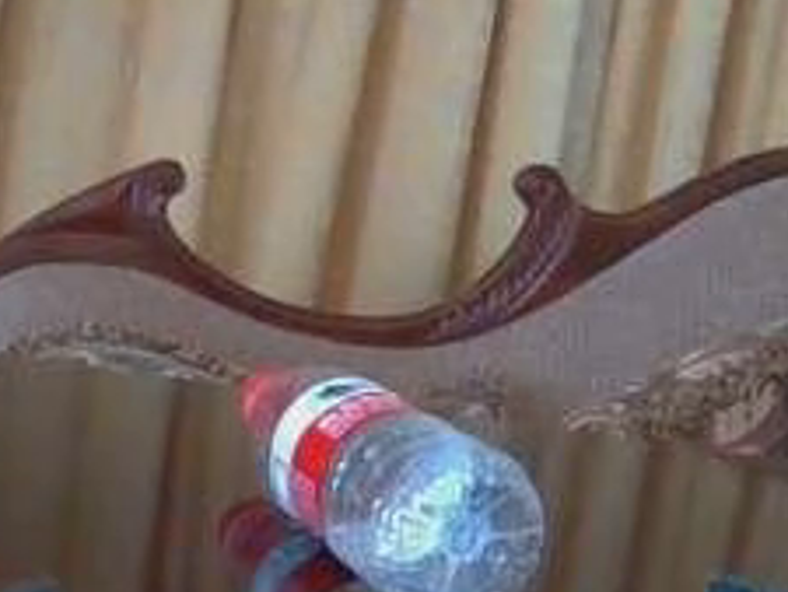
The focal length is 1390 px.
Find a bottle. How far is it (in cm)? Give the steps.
Pixel: (394, 488)
Opposite edges: (340, 566), (427, 414)
Apparent size = √((427 − 340)² + (566 − 414)²) = 175 px
True size ≈ 6.3 cm
Distance from the camera = focal length × true size / apparent size = 1390 × 6.3 / 175 = 50.0 cm
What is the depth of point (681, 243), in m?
2.08
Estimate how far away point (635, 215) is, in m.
2.11
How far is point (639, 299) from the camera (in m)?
2.05
